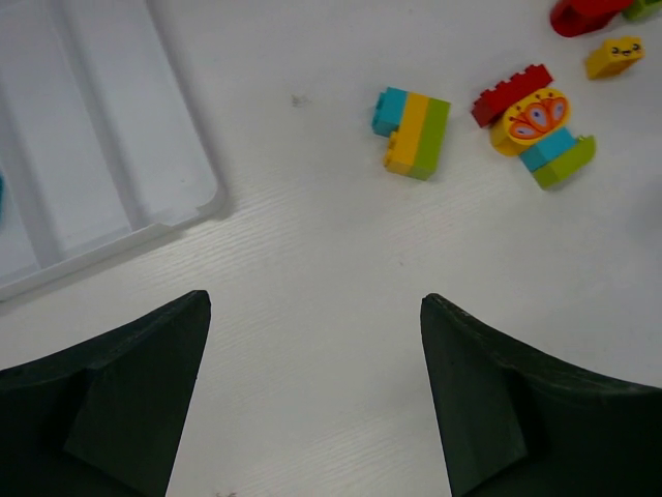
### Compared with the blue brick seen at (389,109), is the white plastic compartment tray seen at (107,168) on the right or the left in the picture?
Left.

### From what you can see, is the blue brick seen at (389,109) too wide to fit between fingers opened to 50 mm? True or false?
False.

